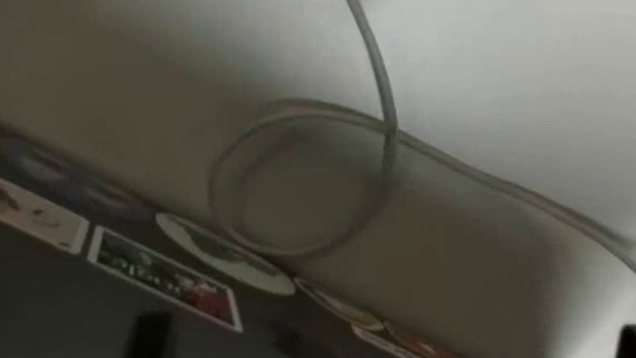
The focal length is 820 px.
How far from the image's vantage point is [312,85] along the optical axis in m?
0.334

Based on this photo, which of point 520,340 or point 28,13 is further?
point 520,340

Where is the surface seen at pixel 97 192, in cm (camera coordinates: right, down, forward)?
(-8.5, 0.5, 30.9)

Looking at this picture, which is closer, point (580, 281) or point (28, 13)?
point (28, 13)

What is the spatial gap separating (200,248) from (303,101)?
7.4 centimetres

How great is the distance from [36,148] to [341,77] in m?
0.125

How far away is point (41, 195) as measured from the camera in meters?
0.271

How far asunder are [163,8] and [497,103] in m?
0.139

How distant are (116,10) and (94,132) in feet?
0.164

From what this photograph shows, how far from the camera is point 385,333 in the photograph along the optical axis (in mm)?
346

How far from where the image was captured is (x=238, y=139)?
0.339 m

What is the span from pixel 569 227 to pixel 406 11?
0.121 meters

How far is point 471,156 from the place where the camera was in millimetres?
351

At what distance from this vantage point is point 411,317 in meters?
0.377

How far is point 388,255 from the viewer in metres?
0.364

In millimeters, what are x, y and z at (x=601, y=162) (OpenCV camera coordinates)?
(118, -6, 358)

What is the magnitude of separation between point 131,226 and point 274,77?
0.086 metres

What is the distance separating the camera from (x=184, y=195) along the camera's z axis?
346 mm

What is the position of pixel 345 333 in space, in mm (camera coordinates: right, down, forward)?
(10, 60, 314)

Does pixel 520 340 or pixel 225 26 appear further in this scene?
pixel 520 340

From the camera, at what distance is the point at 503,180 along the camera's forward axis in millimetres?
357
